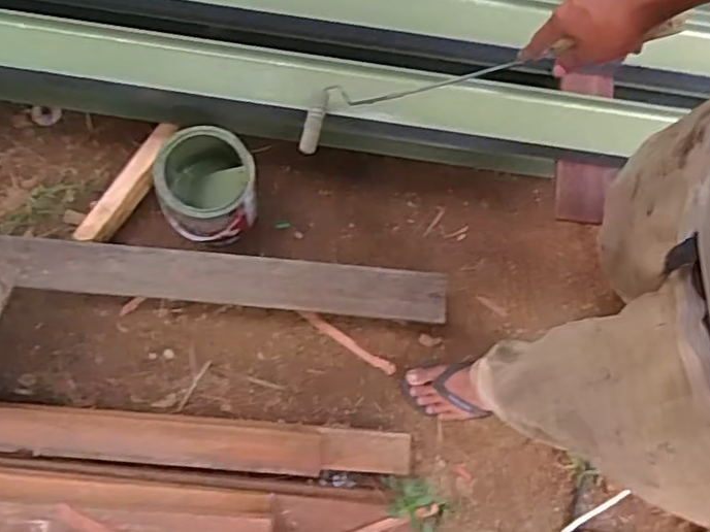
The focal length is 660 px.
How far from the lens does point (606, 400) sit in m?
0.635

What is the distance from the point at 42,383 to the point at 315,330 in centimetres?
51.5

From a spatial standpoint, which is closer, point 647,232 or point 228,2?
point 647,232

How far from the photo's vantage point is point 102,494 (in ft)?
3.407

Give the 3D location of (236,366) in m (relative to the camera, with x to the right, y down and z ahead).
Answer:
(-0.227, 0.194, 1.278)

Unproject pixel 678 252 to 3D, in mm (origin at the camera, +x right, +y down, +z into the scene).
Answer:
(259, -11, 513)

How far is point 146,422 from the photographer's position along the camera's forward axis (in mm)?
1104

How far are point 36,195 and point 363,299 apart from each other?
0.698 m

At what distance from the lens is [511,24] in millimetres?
1085

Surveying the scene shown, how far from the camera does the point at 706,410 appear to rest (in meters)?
0.485

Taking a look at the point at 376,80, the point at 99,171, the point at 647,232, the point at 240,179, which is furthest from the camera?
the point at 99,171

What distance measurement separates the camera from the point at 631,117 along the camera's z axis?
105.2 cm

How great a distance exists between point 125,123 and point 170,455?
2.226 ft

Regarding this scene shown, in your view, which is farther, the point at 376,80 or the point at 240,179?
the point at 240,179

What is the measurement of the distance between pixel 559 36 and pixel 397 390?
2.514 feet

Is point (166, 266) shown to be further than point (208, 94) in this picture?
Yes

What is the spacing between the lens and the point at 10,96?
4.252 feet

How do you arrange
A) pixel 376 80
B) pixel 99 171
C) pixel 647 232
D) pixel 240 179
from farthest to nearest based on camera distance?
pixel 99 171 > pixel 240 179 > pixel 376 80 > pixel 647 232

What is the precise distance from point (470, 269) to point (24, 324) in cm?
87.3

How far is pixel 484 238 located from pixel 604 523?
0.575 m

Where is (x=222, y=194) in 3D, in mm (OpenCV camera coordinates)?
(-250, -136, 1253)

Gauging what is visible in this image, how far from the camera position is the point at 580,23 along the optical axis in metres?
0.627

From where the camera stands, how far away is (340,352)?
1273 mm
